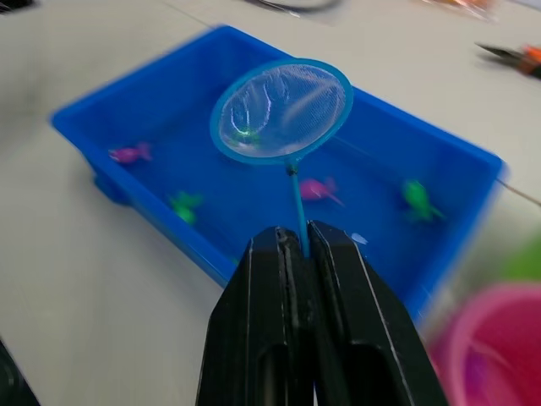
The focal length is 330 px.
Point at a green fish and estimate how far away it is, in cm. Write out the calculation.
Pixel: (414, 192)
Endpoints: (405, 183), (431, 221)
Size in pixels = √((431 - 405)² + (221 - 183)²) = 46 px
Real size ≈ 3.8 cm
Distance = focal length × real size / size in pixels = 330 × 3.8 / 46 = 27.3 cm
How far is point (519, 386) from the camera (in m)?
0.203
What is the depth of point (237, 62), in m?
0.345
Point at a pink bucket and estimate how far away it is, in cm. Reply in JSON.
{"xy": [487, 354], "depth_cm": 20.9}
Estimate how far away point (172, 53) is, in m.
0.309
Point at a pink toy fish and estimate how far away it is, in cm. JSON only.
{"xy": [313, 189], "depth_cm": 28.3}
